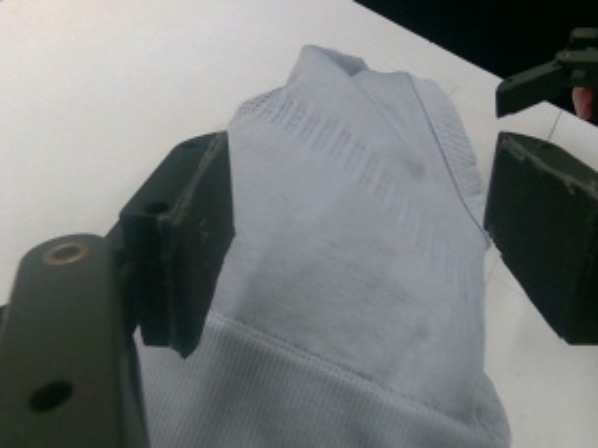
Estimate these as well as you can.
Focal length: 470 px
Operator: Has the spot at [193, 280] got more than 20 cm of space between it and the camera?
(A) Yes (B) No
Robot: B
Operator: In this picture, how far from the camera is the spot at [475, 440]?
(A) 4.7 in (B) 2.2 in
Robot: A
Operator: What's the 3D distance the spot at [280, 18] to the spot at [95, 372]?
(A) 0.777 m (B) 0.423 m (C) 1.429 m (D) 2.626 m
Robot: B
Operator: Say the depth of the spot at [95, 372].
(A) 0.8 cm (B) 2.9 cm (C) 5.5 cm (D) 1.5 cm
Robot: C
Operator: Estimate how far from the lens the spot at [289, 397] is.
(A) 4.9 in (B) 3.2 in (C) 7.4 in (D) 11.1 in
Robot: A
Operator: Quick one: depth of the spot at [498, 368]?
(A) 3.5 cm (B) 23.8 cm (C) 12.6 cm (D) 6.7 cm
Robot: B
